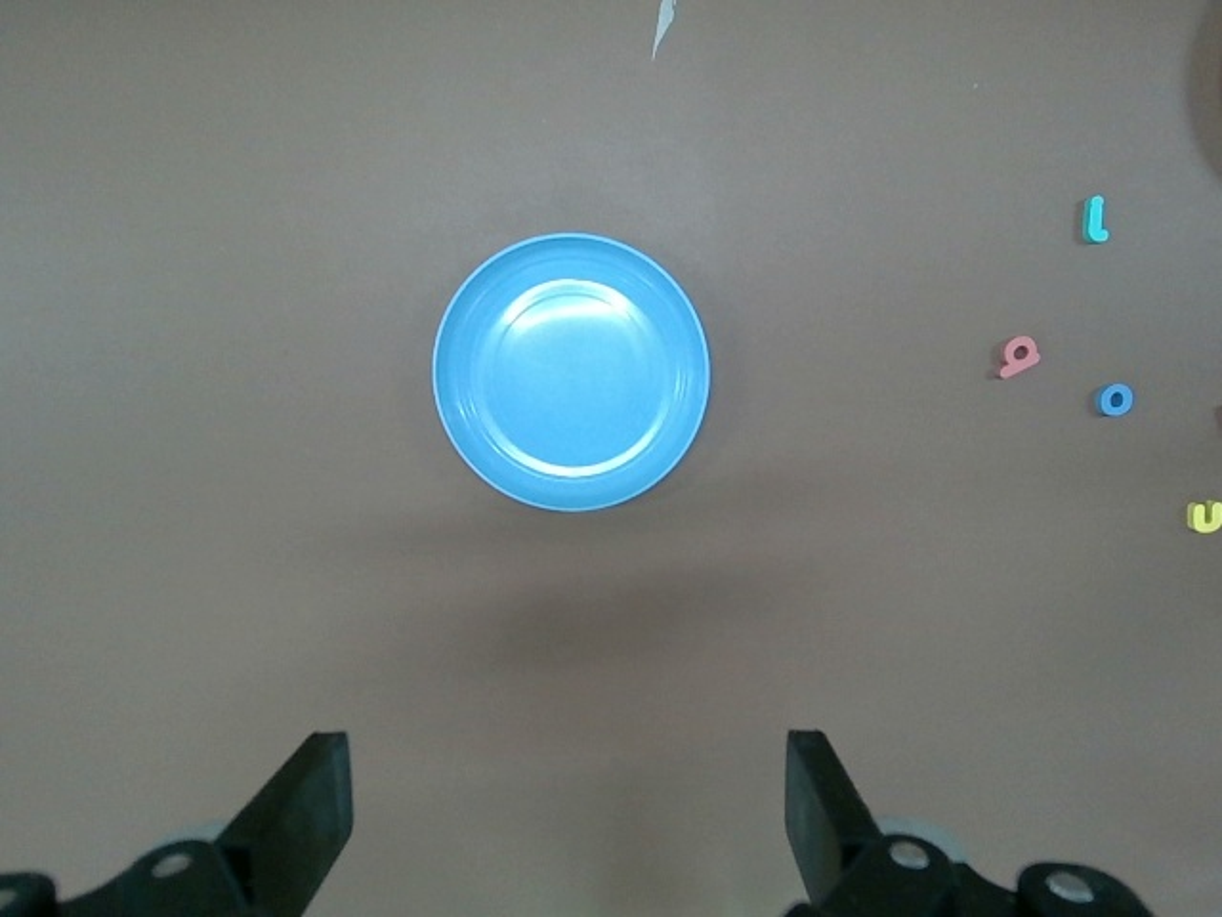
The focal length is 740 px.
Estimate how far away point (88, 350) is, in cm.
53.6
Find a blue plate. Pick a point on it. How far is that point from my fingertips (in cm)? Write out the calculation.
Where the fingertips would meet: pixel (570, 746), depth ≈ 16.4 cm
Blue plate: pixel (569, 354), depth ≈ 54.0 cm
Forward = object depth - fingertip depth = 54.0 - 16.4 = 37.6 cm
Right of the fingertips ≈ -2.4 cm
Down from the fingertips ≈ -14.4 cm
Distance = √(forward² + right² + down²) = √(37.6² + (-2.4)² + (-14.4)²) = 40.3 cm
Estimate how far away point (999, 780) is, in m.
0.618
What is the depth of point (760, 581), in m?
0.581
